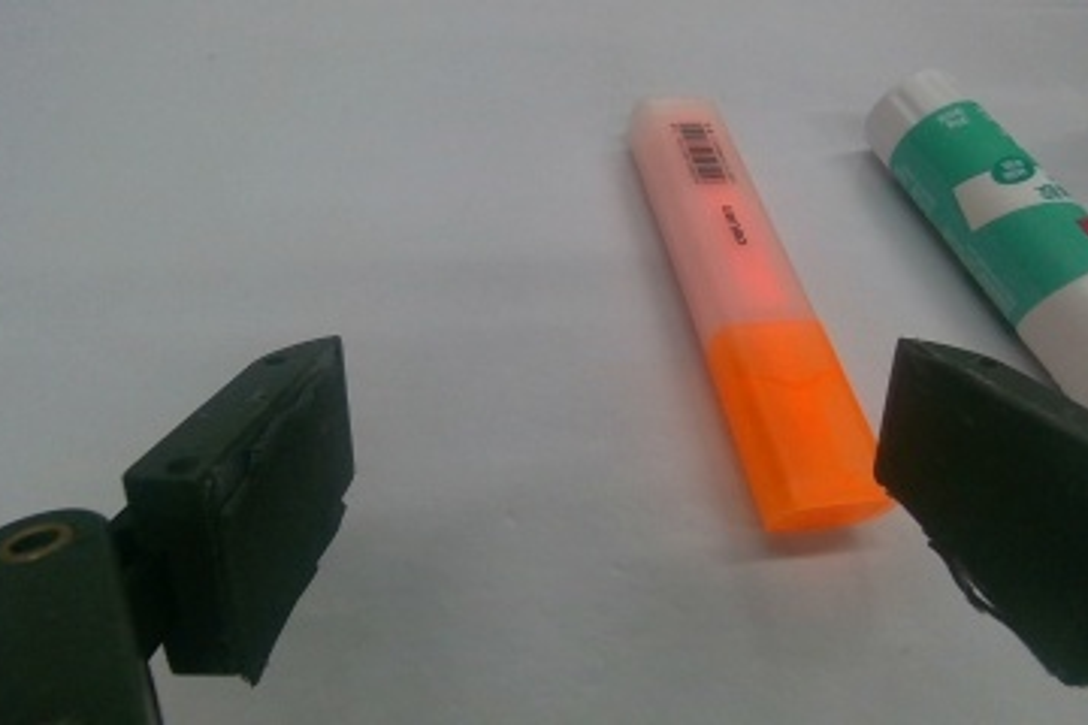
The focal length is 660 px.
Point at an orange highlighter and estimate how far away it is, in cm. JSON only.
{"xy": [793, 415], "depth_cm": 12.2}
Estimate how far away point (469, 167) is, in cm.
17.7
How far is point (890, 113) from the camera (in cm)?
17.5
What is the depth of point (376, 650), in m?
0.109
